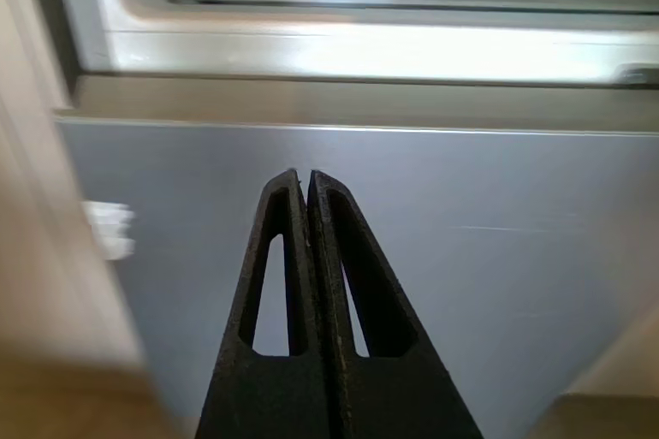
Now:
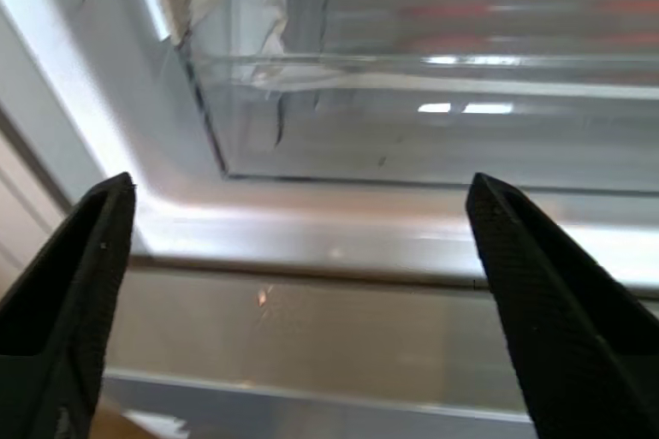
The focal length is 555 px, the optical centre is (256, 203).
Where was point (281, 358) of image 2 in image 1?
[202, 116]
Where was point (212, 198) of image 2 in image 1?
[158, 18]
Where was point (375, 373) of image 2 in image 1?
[258, 121]
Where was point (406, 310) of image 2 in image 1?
[276, 95]
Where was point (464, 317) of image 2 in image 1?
[310, 98]
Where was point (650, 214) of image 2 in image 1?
[400, 24]
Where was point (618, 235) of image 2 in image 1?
[384, 35]
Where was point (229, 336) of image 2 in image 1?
[170, 108]
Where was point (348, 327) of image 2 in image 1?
[242, 102]
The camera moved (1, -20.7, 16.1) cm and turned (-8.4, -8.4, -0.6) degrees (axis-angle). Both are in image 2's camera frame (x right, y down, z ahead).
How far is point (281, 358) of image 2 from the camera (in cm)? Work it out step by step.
In image 1: (202, 116)
Lens distortion: small
With the camera's turn undone = (202, 116) rotated by (8.4, 8.4, 0.6) degrees = (285, 30)
Shift in y = 30 - 358 = -328 px
Pixels from centre = 30 - 203 = -173 px
Depth = (focal length × move down - pixels from centre × move ahead) / shift = (555 × (-20.7) - (-173) × 16.1) / (-328) = (-11488.5 - (-2785.3)) / (-328) = -8703.2 / (-328) = 26.5 cm
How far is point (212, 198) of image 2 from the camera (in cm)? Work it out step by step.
In image 1: (158, 18)
Lens distortion: small
With the camera's turn undone = (158, 18) rotated by (8.4, 8.4, 0.6) degrees = (239, -75)
Shift in y = -75 - 198 = -273 px
Pixels from centre = -75 - 203 = -278 px
Depth = (focal length × move down - pixels from centre × move ahead) / shift = (555 × (-20.7) - (-278) × 16.1) / (-273) = (-11488.5 - (-4475.8)) / (-273) = -7012.7 / (-273) = 25.7 cm
